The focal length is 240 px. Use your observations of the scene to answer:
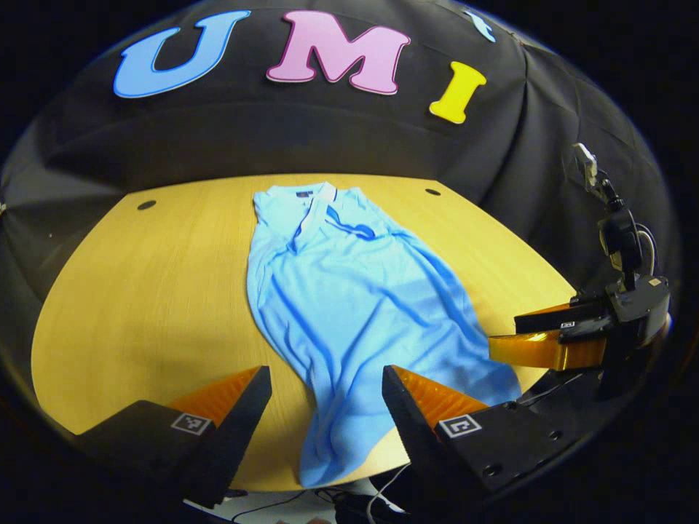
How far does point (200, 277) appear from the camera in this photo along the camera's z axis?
0.26 m

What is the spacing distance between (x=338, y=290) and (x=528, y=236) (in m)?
0.92

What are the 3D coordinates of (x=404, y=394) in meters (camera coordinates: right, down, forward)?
(0.030, 0.077, 0.099)

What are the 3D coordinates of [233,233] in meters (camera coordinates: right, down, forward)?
(-0.190, -0.055, 0.347)

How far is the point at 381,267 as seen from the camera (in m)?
0.33

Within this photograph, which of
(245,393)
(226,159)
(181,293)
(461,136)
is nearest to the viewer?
(245,393)

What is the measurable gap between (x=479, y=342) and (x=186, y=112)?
2.402 feet

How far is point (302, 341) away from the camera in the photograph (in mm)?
218

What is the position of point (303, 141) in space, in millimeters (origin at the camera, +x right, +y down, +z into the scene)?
(-115, -363, 532)

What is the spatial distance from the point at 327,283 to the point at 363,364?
0.406 feet

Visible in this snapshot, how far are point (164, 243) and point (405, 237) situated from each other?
0.42 metres

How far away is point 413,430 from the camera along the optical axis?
0.241 ft

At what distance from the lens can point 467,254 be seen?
418 millimetres

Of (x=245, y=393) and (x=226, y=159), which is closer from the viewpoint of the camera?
(x=245, y=393)

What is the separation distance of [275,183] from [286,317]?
17.19 inches

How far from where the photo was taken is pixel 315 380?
0.18m

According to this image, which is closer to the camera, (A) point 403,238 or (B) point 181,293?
(B) point 181,293

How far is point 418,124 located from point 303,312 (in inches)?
26.69

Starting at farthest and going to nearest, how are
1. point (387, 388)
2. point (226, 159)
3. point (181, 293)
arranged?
1. point (226, 159)
2. point (181, 293)
3. point (387, 388)

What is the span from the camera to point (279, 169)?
0.58 metres

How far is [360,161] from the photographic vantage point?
0.64 meters

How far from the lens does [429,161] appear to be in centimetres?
70.4

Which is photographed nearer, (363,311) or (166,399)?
(166,399)
